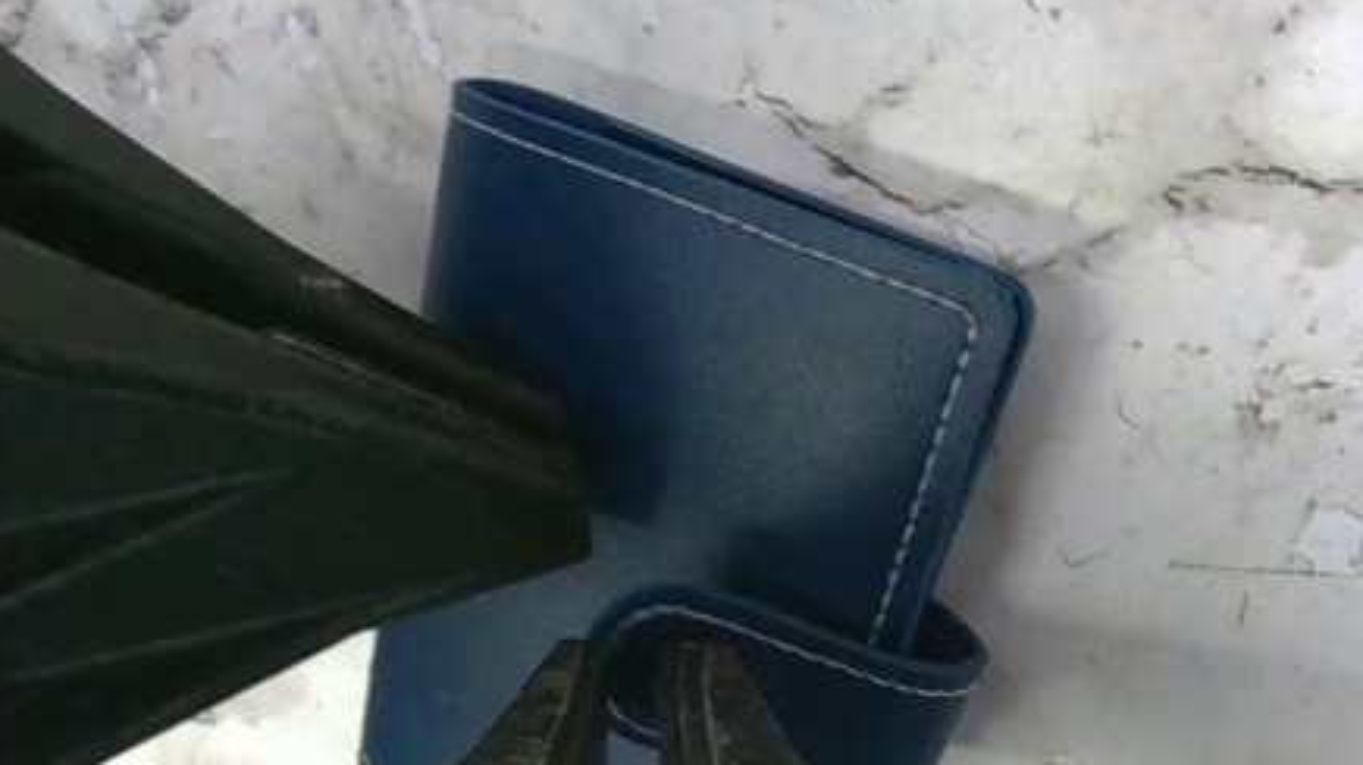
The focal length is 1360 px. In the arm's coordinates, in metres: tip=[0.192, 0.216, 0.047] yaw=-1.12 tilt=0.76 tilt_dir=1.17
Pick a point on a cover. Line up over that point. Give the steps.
Cover: pixel (744, 393)
Where the gripper would land: (719, 611)
Offset right in the image ≈ 0.003 m
Offset up in the image ≈ 0.026 m
Image right, in the arm's axes = (cos(yaw), sin(yaw)) = (cos(-1.12), sin(-1.12)) = (0.436, -0.900)
Image up, in the arm's axes = (-sin(yaw), cos(yaw)) = (0.900, 0.436)
Move = offset right × image right + offset up × image up = 0.003 × (0.436, -0.900) + 0.026 × (0.900, 0.436) = (0.025, 0.009) m
Target = tip + move = (0.192, 0.216) + (0.025, 0.009) = (0.217, 0.225) m
Distance to move = √(0.025² + 0.009²) = 0.027 m
Already lined up (within 0.02 m)? 0.027 ≥ 0.02, so no
